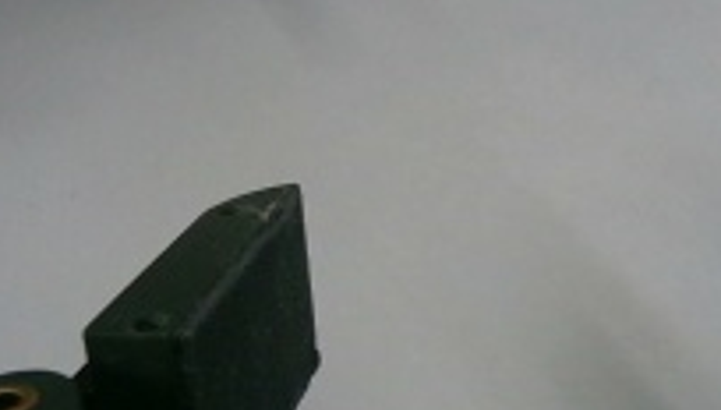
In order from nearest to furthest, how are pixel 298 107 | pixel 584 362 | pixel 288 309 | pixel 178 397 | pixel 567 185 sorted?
pixel 178 397 < pixel 288 309 < pixel 584 362 < pixel 567 185 < pixel 298 107

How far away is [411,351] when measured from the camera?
0.559 ft

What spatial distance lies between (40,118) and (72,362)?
9.3cm

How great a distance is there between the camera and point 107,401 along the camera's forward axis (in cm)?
7.6

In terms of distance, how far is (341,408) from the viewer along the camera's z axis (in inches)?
6.63

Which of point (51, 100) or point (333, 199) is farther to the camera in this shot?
point (51, 100)

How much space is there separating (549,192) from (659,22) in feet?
0.207

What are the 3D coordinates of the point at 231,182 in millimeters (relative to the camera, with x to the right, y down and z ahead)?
(-33, -6, 220)

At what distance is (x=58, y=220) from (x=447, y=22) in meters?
0.123

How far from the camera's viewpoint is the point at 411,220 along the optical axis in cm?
19.2

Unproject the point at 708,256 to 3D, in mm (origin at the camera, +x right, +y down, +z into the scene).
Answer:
(77, 11, 159)

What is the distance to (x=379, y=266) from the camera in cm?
18.7

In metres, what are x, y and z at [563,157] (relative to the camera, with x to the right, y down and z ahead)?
(0.051, -0.012, 0.188)

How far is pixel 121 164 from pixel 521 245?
0.402 ft

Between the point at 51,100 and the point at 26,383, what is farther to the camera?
the point at 51,100

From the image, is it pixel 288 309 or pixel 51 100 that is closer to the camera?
pixel 288 309

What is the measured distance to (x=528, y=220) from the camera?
0.180m

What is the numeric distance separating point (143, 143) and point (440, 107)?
0.089 m

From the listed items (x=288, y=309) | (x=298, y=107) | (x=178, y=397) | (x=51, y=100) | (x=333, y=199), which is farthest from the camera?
(x=51, y=100)

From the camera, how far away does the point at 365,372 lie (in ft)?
0.562

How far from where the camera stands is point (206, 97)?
244mm

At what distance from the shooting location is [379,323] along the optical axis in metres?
0.177

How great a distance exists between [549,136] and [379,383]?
76 mm
